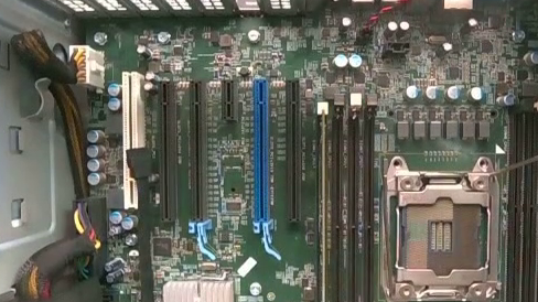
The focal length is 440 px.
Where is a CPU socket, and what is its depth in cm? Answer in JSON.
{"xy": [439, 215], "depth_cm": 28.0}
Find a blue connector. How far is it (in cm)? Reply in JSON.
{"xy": [262, 224], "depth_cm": 27.2}
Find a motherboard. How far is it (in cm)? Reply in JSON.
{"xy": [331, 151], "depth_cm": 28.1}
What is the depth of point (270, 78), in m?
0.282
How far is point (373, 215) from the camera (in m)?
0.280
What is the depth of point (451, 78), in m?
0.280
